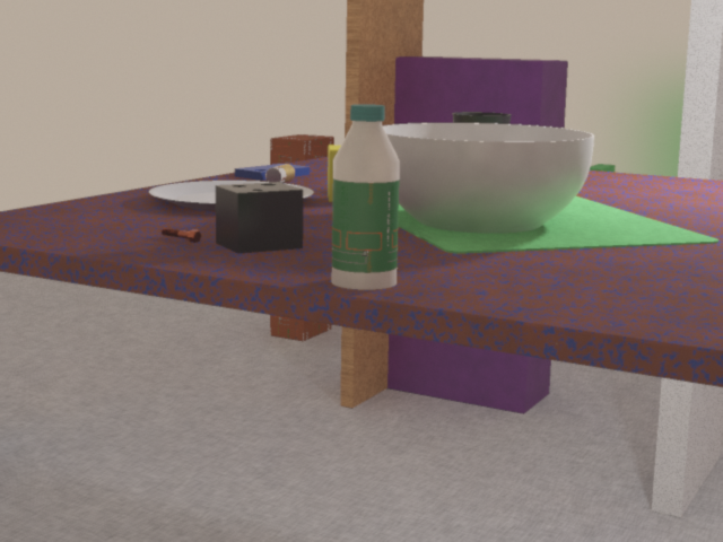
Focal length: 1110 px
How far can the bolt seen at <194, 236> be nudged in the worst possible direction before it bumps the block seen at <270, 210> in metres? 0.019m
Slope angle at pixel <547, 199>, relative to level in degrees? 59 degrees
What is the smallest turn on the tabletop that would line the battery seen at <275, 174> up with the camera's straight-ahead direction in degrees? 20 degrees
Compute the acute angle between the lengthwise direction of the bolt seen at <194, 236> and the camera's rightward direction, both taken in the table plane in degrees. 33 degrees
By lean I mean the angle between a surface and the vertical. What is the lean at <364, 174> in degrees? 0 degrees
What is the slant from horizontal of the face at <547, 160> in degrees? 86 degrees
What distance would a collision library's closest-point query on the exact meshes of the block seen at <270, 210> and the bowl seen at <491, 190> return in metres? 0.135m
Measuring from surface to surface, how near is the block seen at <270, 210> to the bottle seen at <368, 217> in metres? 0.139m
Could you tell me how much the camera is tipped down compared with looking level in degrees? 12 degrees
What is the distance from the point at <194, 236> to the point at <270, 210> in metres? 0.098m
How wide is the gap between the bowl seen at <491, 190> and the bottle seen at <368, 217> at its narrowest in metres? 0.200m
